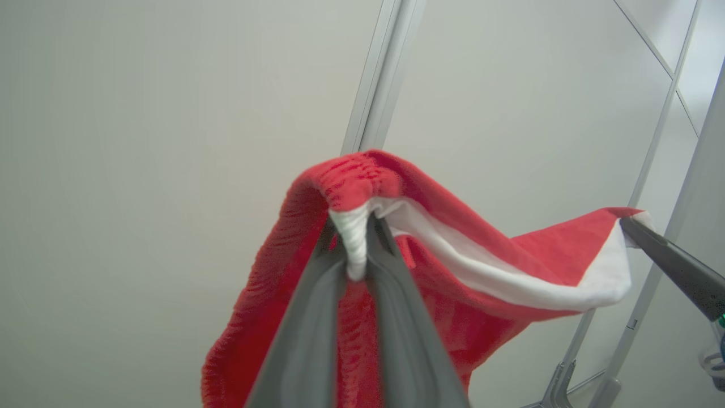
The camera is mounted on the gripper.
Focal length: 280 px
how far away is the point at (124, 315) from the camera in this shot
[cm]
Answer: 32.4 cm.
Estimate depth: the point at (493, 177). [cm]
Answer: 56.6 cm.
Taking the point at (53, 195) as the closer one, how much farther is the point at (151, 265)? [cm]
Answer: 5.7 cm.
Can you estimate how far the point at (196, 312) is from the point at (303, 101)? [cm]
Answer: 31.6 cm.
